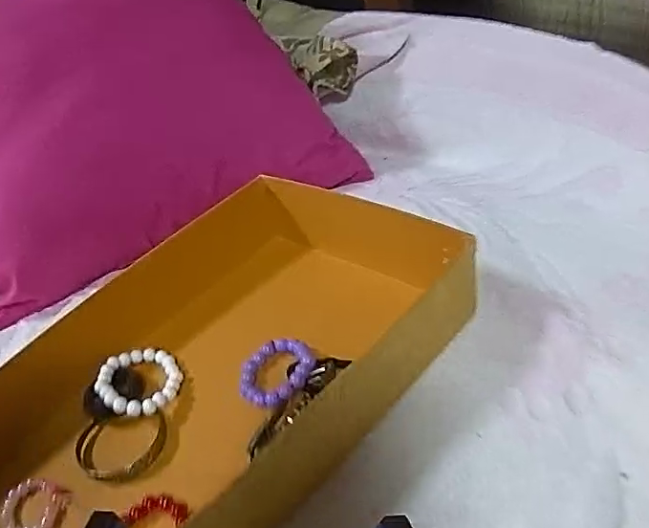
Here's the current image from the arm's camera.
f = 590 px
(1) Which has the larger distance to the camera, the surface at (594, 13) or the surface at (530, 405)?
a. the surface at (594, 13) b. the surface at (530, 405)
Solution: a. the surface at (594, 13)
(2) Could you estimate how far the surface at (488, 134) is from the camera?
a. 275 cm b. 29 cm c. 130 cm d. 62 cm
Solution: d. 62 cm
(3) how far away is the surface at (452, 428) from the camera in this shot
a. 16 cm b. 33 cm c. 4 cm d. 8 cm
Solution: b. 33 cm
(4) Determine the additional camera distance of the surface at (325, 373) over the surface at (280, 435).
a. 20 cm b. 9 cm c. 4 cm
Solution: b. 9 cm
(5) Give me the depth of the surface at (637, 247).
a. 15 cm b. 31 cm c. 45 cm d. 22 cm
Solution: c. 45 cm
